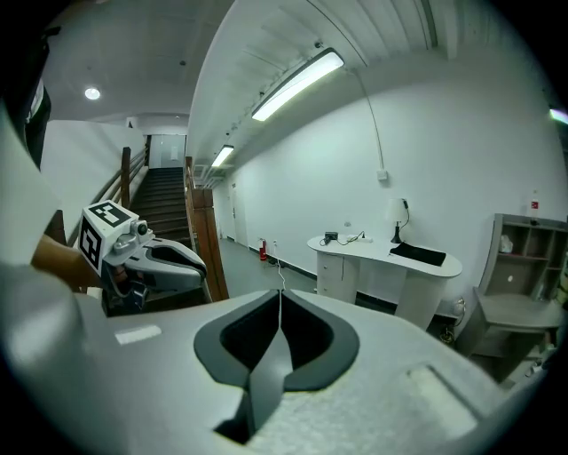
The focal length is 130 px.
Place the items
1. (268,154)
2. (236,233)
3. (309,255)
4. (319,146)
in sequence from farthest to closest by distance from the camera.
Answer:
(236,233) → (268,154) → (309,255) → (319,146)

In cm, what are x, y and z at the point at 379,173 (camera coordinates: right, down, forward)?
(84.3, -46.2, 99.5)

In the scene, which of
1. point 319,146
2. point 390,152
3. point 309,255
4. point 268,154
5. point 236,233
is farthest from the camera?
point 236,233

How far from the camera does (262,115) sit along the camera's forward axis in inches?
52.49

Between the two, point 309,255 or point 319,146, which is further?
point 309,255

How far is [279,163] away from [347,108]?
1.25m

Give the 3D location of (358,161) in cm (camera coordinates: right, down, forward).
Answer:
(73.1, -63.8, 114.9)

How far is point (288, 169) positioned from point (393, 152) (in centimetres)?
135.5

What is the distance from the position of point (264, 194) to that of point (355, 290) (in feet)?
6.90

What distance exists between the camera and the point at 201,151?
2.57 meters

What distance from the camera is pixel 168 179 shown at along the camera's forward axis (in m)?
2.57

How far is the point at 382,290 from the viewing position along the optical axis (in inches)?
44.19

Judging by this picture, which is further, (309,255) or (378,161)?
(309,255)

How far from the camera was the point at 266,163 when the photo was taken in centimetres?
230.4

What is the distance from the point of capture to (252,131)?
2.22 m

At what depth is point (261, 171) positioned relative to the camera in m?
2.46

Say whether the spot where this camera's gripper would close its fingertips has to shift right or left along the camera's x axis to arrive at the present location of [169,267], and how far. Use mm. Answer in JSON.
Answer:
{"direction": "left", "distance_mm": 120}

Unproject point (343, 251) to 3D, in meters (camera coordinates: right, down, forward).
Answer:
(0.432, 0.180, 0.924)

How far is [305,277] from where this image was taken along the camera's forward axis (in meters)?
1.93

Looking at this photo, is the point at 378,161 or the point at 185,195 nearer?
the point at 378,161

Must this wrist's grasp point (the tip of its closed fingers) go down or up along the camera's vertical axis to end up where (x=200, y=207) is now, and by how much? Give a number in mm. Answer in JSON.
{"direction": "up", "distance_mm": 196}

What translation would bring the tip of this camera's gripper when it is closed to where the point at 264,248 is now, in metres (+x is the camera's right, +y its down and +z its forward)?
(-0.385, 0.391, 2.557)

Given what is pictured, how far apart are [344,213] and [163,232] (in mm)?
2519

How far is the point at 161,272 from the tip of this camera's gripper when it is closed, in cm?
12.3

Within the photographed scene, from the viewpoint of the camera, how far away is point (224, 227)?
5.00 meters

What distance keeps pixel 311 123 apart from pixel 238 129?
1386 millimetres

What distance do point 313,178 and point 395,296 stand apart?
1.59 m
